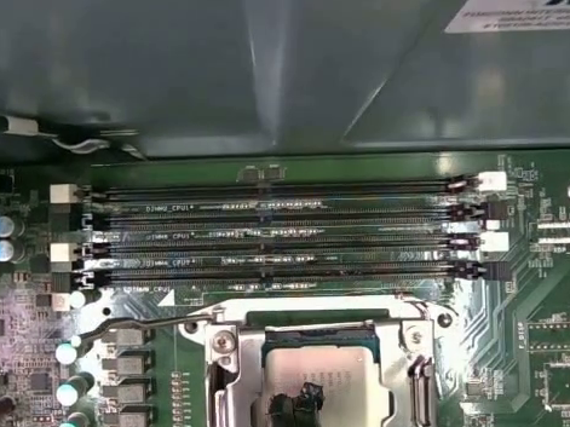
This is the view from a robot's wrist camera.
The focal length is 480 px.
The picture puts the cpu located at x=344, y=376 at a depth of 17.3 cm.
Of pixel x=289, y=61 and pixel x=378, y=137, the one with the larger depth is pixel x=378, y=137.
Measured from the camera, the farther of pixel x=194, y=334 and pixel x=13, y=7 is pixel x=194, y=334.
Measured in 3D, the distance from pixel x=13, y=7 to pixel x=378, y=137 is 12.1 cm.
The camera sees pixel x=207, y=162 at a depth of 18.3 cm.
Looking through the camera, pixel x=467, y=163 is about 18.5 cm away.
